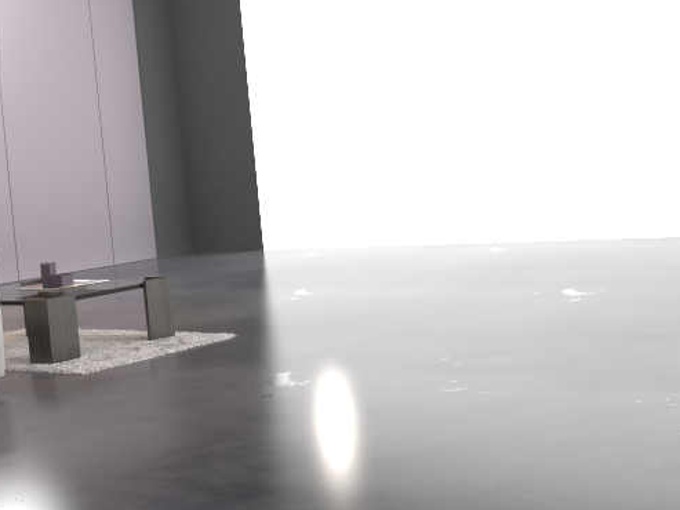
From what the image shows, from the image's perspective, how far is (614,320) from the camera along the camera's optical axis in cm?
493

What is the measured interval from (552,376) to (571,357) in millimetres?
324

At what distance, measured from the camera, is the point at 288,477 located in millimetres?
2952

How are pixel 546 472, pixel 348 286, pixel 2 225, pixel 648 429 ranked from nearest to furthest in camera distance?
pixel 546 472
pixel 648 429
pixel 348 286
pixel 2 225

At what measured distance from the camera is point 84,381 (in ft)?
15.1

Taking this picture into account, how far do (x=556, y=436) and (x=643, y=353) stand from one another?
1.14 m

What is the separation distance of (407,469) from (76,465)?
920mm

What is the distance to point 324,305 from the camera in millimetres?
6267

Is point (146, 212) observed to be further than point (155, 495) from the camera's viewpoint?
Yes

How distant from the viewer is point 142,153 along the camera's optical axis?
10.7m

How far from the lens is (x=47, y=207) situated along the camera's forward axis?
9.83 m

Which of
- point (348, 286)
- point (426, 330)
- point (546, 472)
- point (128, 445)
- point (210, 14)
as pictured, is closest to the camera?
point (546, 472)

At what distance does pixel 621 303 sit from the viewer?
5373mm

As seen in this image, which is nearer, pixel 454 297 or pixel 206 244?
pixel 454 297

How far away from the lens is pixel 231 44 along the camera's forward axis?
416 inches

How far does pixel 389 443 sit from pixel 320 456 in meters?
0.20

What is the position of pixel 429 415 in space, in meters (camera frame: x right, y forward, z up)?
(0.25, 3.50, -0.45)

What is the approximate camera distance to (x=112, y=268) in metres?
10.1

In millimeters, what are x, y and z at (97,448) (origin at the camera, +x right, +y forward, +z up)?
(-681, 3436, -542)

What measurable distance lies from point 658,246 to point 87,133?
4860 millimetres

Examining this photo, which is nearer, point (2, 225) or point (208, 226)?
point (2, 225)

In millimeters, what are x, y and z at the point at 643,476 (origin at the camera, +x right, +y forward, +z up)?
(655, 2718, -477)

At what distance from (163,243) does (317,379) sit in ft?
22.4
